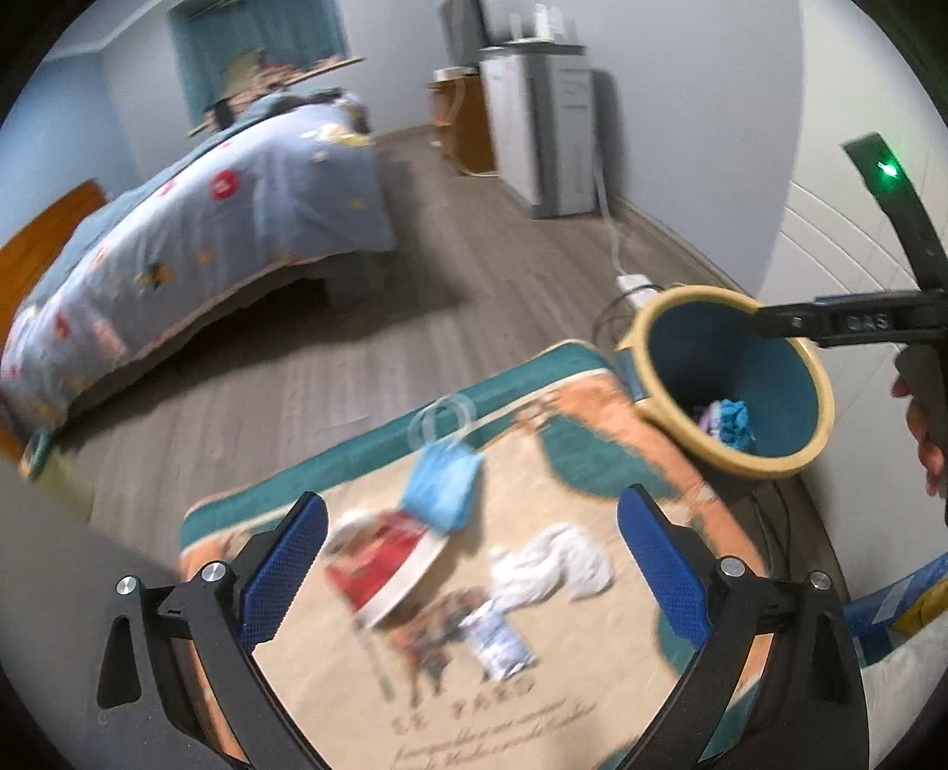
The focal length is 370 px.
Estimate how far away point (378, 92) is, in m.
2.21
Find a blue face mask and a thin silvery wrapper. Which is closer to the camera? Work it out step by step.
Blue face mask: pixel (439, 496), depth ~ 27.5 cm
Thin silvery wrapper: pixel (498, 645), depth ~ 21.3 cm
Depths: 21.3 < 27.5
Closer to the camera: thin silvery wrapper
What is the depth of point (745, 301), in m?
0.36
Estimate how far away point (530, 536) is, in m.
0.27
